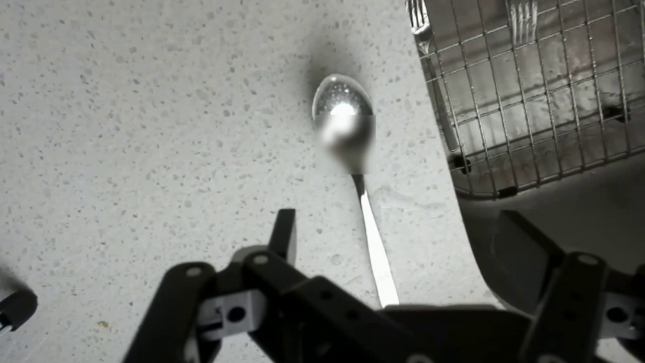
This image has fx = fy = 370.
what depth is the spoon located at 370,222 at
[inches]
8.9 in.
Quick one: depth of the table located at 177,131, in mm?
213 mm.
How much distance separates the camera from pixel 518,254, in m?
0.141 m.
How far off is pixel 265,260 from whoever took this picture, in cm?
11.4 cm.
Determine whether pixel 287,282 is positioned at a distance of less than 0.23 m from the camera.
Yes.
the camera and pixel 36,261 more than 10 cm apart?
Yes.
